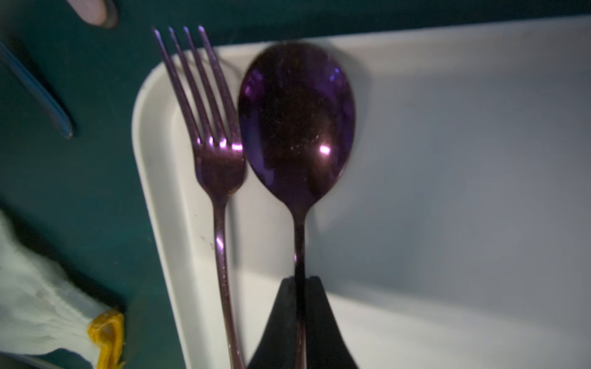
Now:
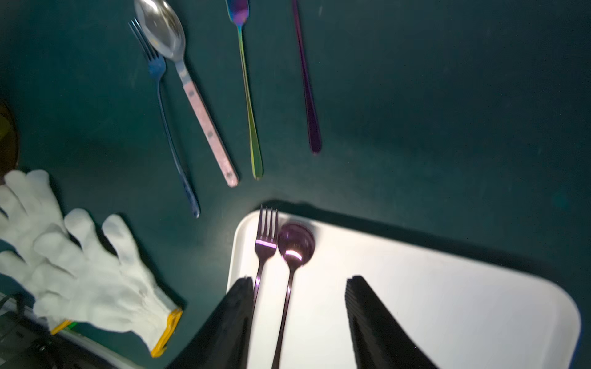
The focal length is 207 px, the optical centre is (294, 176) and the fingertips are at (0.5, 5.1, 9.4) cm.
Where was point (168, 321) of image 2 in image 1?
[91, 335]
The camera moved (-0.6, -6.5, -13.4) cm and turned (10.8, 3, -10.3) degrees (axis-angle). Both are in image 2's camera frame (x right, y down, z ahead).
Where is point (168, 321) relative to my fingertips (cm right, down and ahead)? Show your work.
Match in image 1: (91, 335)
Lens distortion: small
Without the rotation = (91, 335) rotated by (-10.8, -3, 10.3) degrees = (-7, 369)
Parallax in x = -7 − 168 = -175 px
Pixels from centre = -7 − 294 = -301 px
Depth = (focal length × move right − pixels from centre × move ahead) / parallax = (207 × (-0.6) − (-301) × (-13.4)) / (-175) = (-124.2 − 4033.4) / (-175) = -4157.6 / (-175) = 23.8 cm
Right of the camera ≈ -14.6 cm
Down from the camera ≈ 15.6 cm
From the fingertips = (right, down, depth) − fingertips = (-14.6, 15.6, 23.8) − (0.5, 5.1, 9.4) = (-15.1, 10.5, 14.4) cm
Between the fingers? no
